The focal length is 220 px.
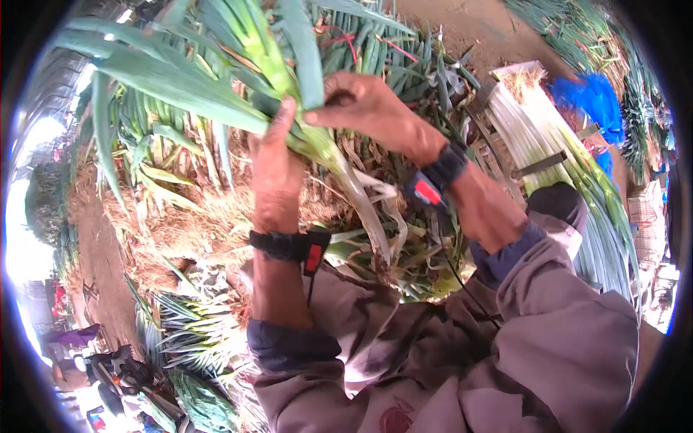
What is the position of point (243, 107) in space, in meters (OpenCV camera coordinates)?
(-0.119, -0.126, 0.217)

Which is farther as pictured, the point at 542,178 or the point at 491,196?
the point at 542,178

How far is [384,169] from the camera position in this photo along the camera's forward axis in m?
0.676

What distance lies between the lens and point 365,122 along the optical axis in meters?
0.234

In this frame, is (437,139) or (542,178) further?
(542,178)

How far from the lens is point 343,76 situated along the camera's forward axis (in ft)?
0.734

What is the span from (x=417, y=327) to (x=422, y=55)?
0.990 m

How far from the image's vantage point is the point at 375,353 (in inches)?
14.37

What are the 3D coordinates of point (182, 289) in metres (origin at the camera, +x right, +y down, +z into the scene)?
(-0.769, 0.349, 0.795)

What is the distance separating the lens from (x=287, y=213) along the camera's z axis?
0.285 metres

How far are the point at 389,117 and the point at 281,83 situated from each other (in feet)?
0.434

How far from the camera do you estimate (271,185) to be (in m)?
0.260

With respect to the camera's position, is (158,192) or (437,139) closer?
(437,139)

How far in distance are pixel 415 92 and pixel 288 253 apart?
726 millimetres

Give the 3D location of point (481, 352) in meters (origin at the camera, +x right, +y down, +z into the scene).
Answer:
(0.232, 0.235, 0.272)

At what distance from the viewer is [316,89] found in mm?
223

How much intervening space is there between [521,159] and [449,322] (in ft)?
1.715

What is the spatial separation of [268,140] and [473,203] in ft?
0.877

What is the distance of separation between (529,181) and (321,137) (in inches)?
25.22

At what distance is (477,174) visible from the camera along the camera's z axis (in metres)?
0.239

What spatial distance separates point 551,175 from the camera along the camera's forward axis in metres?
0.398
